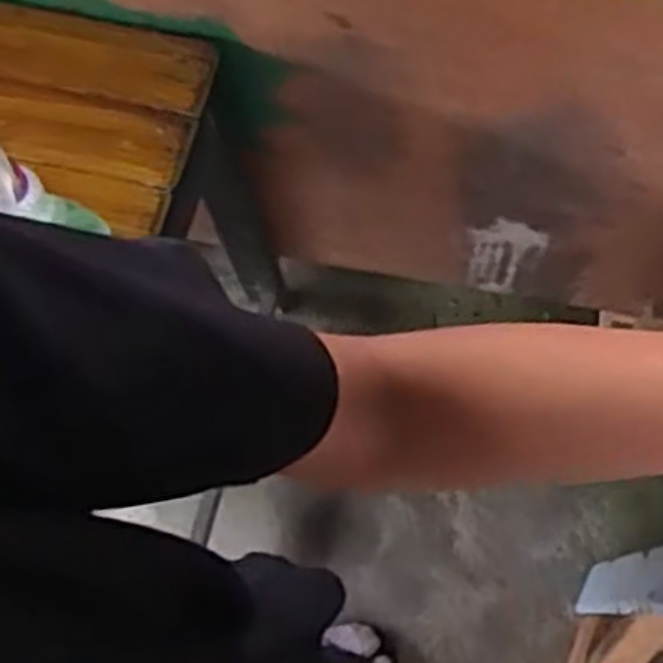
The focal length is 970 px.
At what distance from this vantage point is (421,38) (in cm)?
83.8

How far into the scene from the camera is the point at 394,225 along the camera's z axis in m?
1.310

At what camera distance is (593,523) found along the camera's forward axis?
1.516m

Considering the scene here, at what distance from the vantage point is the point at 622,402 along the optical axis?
373 millimetres

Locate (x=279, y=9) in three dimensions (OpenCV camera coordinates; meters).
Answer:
(-0.045, -0.285, 0.839)

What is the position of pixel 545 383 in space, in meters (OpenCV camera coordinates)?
(0.086, 0.020, 0.383)

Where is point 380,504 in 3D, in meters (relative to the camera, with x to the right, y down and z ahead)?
(0.083, 0.263, 1.543)

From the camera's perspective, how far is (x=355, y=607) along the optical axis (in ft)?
4.966

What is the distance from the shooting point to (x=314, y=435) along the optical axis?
0.380 m

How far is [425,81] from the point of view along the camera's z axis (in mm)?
924

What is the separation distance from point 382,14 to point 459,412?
20.24 inches

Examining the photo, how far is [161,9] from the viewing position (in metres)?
0.884

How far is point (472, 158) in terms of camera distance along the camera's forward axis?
1144 mm
